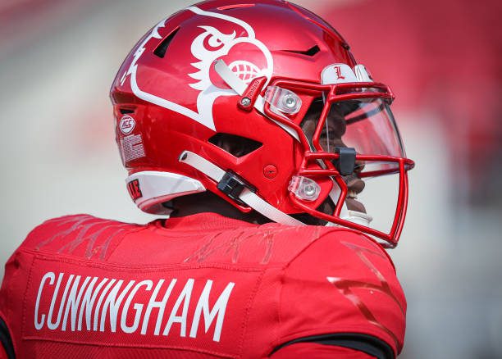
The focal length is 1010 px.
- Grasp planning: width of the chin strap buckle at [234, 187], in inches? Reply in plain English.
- 0.9 inches
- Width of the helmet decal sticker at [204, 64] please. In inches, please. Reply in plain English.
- The helmet decal sticker at [204, 64]: about 5.9 inches.
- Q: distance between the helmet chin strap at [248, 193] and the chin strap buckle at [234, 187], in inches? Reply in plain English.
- ~0.7 inches
